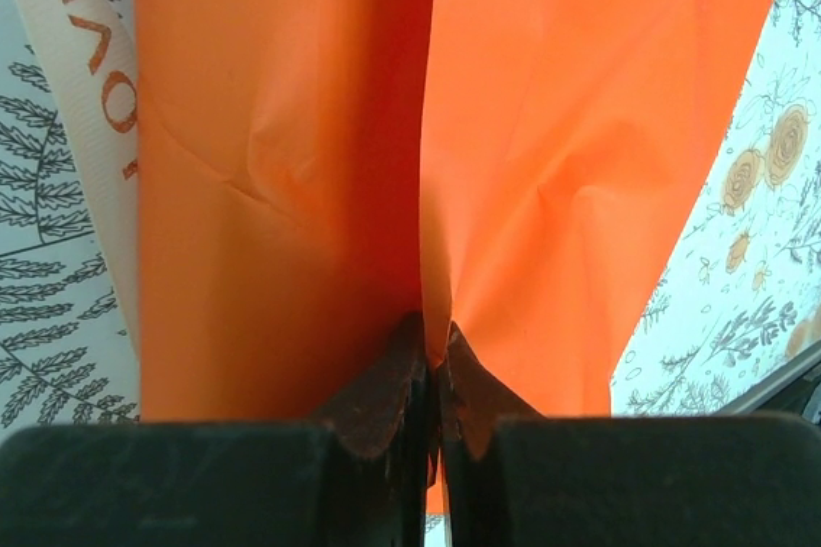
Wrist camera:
> How big is the sideways gap from the hand to the orange paper at pixel (591,125), and which way? Give it in centimeters.
4.6 centimetres to the right
> My fingers vs the ribbon at pixel (86,68): how far apart, left to right? Give it in centimeters.
5.8 centimetres to the left
> If we only count the gripper's forward direction, how far is the orange paper at pixel (591,125) from the fingertips? Give it in centimeters.
5.4 centimetres
